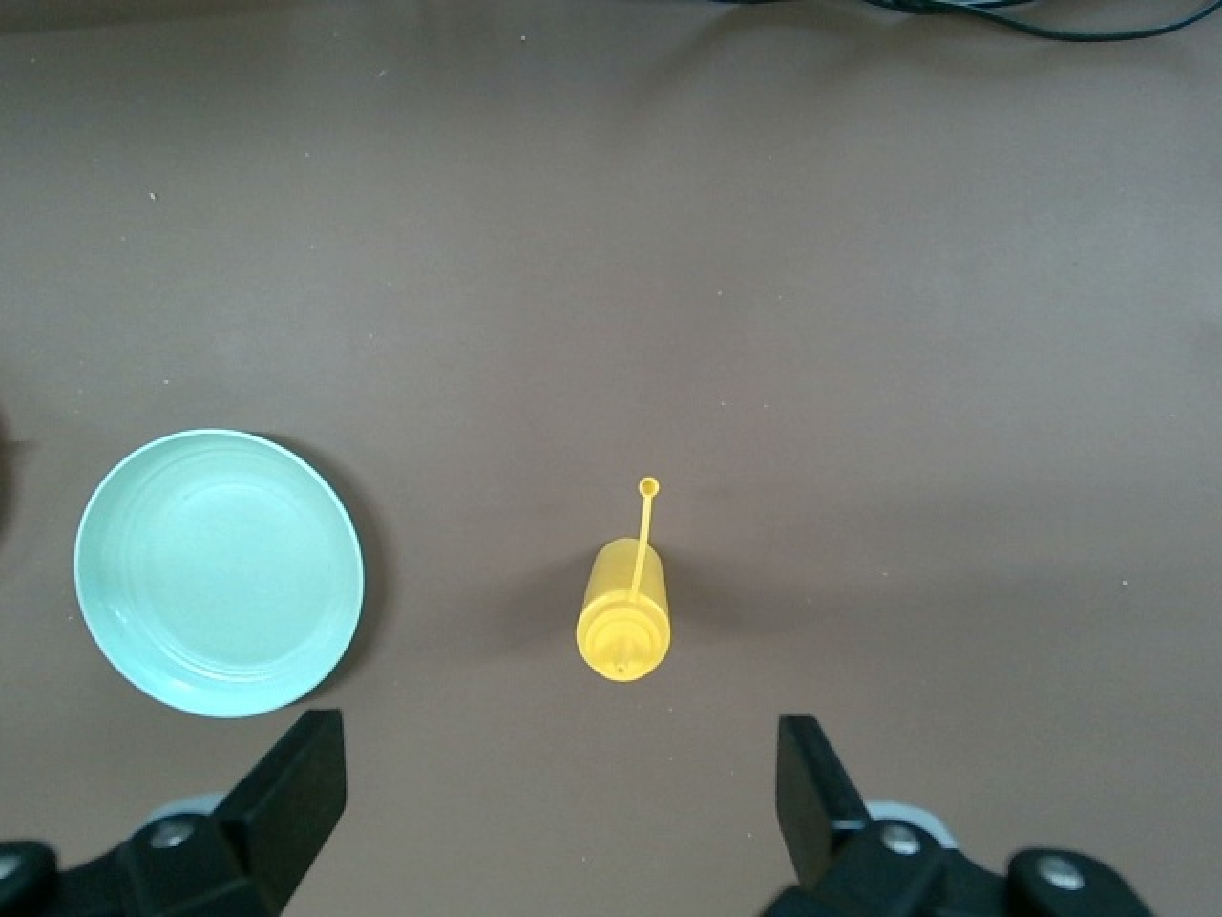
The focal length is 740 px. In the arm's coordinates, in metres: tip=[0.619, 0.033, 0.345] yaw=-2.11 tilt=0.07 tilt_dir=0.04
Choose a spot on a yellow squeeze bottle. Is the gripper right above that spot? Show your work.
Yellow squeeze bottle: at (625, 612)
Where the gripper would land: (614, 519)
Error right in the image ≈ 0.009 m
Error up in the image ≈ -0.027 m
Image right, in the arm's axes = (cos(yaw), sin(yaw)) = (cos(-2.11), sin(-2.11)) = (-0.513, -0.858)
Image up, in the arm's axes = (-sin(yaw), cos(yaw)) = (0.858, -0.513)
Move = error right * image right + error up * image up = 0.009 * (-0.513, -0.858) + (-0.027) * (0.858, -0.513) = (-0.028, 0.006) m
Target = tip + move = (0.619, 0.033) + (-0.028, 0.006) = (0.591, 0.039) m
Length of the move = sqrt((-0.028)^2 + 0.006^2) = 0.029 m
Lined up (within 0.02 m)? 0.029 >= 0.02, so no
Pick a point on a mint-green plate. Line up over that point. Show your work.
Mint-green plate: at (218, 553)
Where the gripper would land: (614, 519)
Error right in the image ≈ -0.278 m
Error up in the image ≈ -0.021 m
Image right, in the arm's axes = (cos(yaw), sin(yaw)) = (cos(-2.11), sin(-2.11)) = (-0.513, -0.858)
Image up, in the arm's axes = (-sin(yaw), cos(yaw)) = (0.858, -0.513)
Move = error right * image right + error up * image up = -0.278 * (-0.513, -0.858) + (-0.021) * (0.858, -0.513) = (0.125, 0.249) m
Target = tip + move = (0.619, 0.033) + (0.125, 0.249) = (0.744, 0.282) m
Length of the move = sqrt(0.125^2 + 0.249^2) = 0.279 m
Lined up before moving (within 0.02 m)? 0.279 >= 0.02, so no
